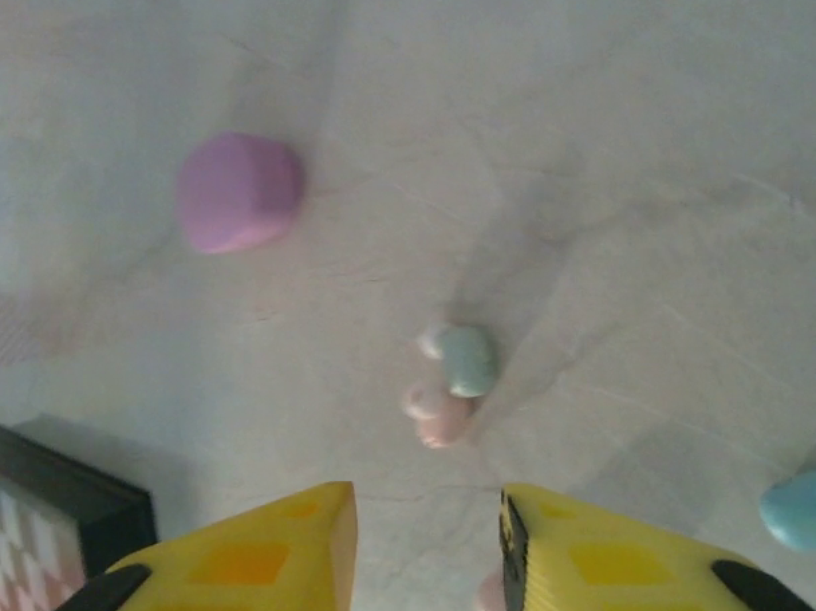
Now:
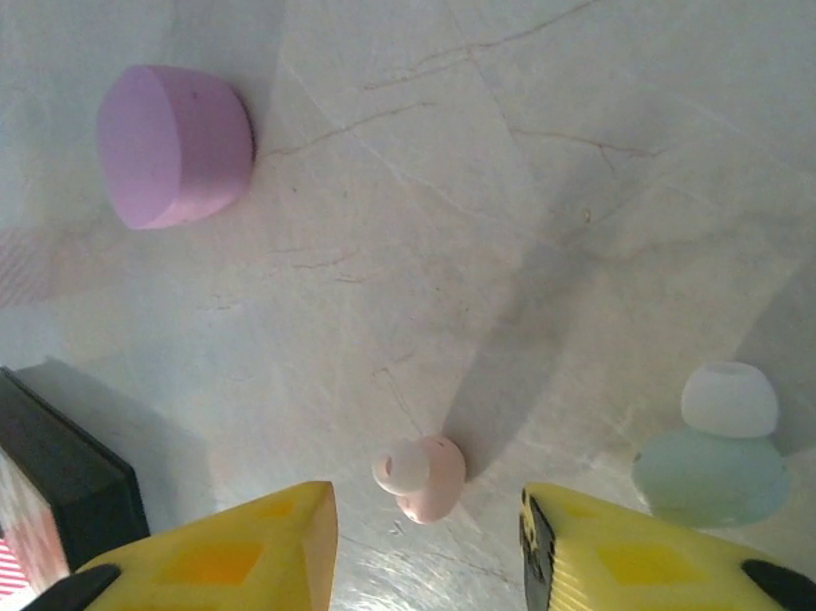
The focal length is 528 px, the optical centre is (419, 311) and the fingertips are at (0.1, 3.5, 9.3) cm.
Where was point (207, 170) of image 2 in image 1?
[270, 205]
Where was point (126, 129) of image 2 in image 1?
[207, 177]
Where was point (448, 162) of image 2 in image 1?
[449, 190]
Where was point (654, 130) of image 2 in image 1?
[574, 161]
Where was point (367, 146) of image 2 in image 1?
[391, 183]
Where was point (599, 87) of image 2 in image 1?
[541, 137]
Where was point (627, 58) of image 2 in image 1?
[556, 120]
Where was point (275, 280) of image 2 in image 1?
[313, 289]
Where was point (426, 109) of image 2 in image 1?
[433, 156]
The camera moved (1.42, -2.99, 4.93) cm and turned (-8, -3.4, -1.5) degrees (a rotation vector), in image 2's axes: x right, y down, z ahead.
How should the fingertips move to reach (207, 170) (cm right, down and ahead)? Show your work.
In image 1: (270, 205)
Lens distortion: small
Corrected for the turn = (270, 205) rotated by (8, 3.4, 1.5) degrees = (302, 124)
Parallax in x = 302 - 207 = 95 px
Pixels from centre = 302 - 419 = -117 px
Depth = (focal length * move right - pixels from centre * move ahead) / parallax = (528 * 1.42 - (-117) * 4.93) / 95 = (749.76 - (-576.81)) / 95 = 1326.57 / 95 = 14.0 cm
Right of the camera = (x - centre x) * depth / focal length = (207 - 419) * 14.0 / 528 = -5.6 cm
Down from the camera = (y - centre y) * depth / focal length = (170 - 311) * 14.0 / 528 = -3.7 cm
Offset = (right, down, depth) - fingertips = (-5.6, -3.7, 14.0) - (0.1, 3.5, 9.3) = (-5.7, -7.2, 4.7) cm
Between the fingers? no
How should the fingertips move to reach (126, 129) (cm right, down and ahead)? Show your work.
In image 1: (207, 177)
Lens distortion: small
Corrected for the turn = (207, 177) rotated by (8, 3.4, 1.5) degrees = (238, 94)
Parallax in x = 238 - 126 = 112 px
Pixels from centre = 238 - 419 = -181 px
Depth = (focal length * move right - pixels from centre * move ahead) / parallax = (528 * 1.42 - (-181) * 4.93) / 112 = (749.76 - (-892.33)) / 112 = 1642.09 / 112 = 14.7 cm
Right of the camera = (x - centre x) * depth / focal length = (126 - 419) * 14.7 / 528 = -8.2 cm
Down from the camera = (y - centre y) * depth / focal length = (129 - 311) * 14.7 / 528 = -5.1 cm
Offset = (right, down, depth) - fingertips = (-8.2, -5.1, 14.7) - (0.1, 3.5, 9.3) = (-8.3, -8.6, 5.4) cm
Between the fingers? no
